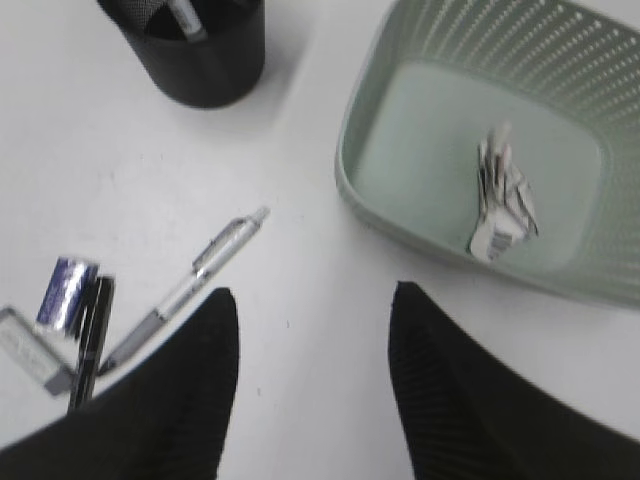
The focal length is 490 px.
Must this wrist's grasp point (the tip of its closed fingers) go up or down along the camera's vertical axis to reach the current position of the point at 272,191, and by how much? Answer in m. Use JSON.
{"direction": "up", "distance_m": 0.045}

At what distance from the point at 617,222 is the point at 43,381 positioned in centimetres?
36.8

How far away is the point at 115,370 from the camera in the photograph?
0.30 m

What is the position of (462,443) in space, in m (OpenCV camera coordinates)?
(0.021, 0.033, 0.073)

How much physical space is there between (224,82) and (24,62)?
0.13 metres

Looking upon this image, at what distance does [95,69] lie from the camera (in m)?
0.31

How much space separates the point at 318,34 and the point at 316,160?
0.275ft

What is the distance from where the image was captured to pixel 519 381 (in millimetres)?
80

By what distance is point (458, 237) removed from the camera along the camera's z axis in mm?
329

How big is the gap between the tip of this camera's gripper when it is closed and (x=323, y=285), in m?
0.20

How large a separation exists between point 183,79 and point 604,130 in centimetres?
27.2

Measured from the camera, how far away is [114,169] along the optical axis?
1.007 feet

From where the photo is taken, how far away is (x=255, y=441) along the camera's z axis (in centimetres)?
30.9

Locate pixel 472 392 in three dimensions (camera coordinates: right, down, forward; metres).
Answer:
(0.023, 0.026, 0.076)

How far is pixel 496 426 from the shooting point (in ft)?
0.22

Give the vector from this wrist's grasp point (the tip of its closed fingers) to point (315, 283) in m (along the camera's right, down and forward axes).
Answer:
(-0.003, 0.015, 0.198)

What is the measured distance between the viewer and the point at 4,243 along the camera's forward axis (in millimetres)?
297

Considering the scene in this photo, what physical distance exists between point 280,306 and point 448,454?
0.790ft

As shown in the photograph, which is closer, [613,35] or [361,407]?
[613,35]

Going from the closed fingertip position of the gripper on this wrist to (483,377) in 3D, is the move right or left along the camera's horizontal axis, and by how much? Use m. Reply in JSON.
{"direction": "right", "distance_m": 0.027}

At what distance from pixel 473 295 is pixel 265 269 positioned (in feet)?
0.46

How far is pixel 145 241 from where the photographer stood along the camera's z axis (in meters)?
0.31

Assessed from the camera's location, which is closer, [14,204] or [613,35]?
[613,35]

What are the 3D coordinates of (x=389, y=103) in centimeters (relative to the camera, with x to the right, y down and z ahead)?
(4.5, -7.9, 32.9)
